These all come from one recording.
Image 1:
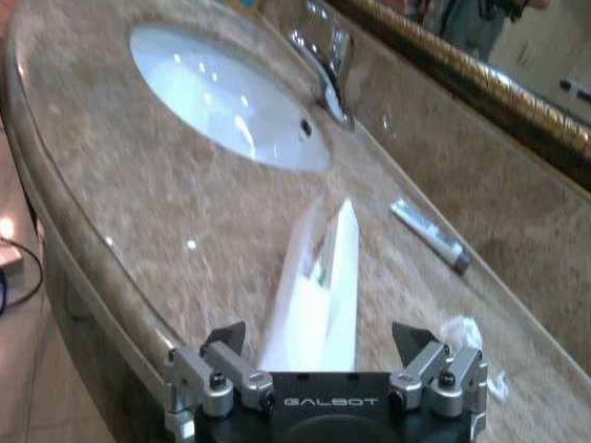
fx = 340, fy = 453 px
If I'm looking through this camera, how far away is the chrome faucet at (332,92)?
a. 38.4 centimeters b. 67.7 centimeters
b
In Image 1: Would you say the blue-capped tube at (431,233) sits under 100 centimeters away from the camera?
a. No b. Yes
b
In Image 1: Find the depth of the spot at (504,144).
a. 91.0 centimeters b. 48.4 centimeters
b
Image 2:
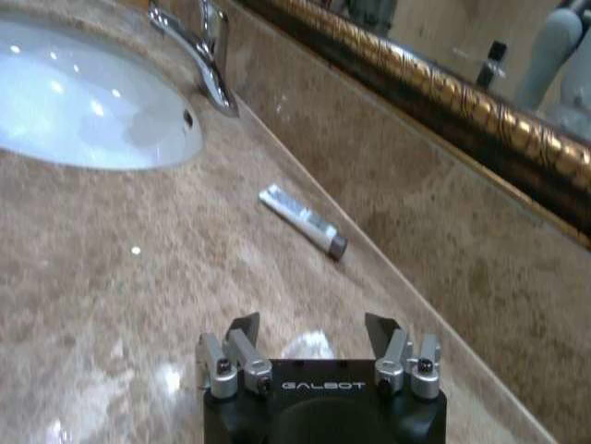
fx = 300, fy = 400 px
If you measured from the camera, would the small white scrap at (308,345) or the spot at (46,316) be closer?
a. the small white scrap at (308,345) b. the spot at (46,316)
b
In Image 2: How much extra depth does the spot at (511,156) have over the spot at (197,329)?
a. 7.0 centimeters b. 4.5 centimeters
a
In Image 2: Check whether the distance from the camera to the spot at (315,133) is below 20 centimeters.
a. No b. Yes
a
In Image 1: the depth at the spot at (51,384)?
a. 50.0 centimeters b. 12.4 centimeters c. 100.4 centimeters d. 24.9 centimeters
c
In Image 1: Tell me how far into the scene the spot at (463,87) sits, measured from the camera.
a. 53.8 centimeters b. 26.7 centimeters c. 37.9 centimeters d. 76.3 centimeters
a
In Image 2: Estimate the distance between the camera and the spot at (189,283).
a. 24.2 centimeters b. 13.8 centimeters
a
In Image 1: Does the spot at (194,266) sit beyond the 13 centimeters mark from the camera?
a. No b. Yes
b
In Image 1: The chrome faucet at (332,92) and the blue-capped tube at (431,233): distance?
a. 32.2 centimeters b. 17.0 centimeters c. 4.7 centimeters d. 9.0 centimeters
a
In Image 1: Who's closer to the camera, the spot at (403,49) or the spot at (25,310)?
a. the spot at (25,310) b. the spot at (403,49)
b
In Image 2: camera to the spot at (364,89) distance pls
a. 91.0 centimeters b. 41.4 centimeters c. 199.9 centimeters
b
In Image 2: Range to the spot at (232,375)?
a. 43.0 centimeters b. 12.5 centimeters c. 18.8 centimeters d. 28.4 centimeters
b
